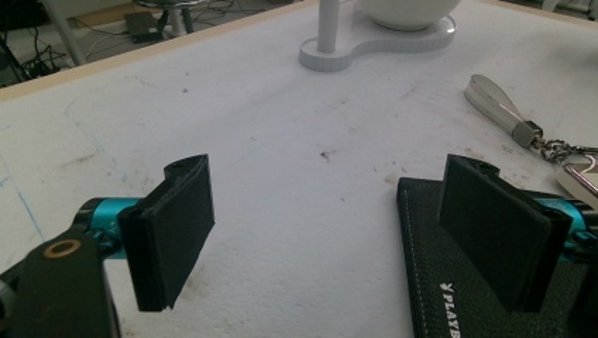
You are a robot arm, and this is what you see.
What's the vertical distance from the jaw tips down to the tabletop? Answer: 2.8 in
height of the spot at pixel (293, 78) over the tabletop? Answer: 0.0 in
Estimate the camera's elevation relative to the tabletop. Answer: 6.1 in
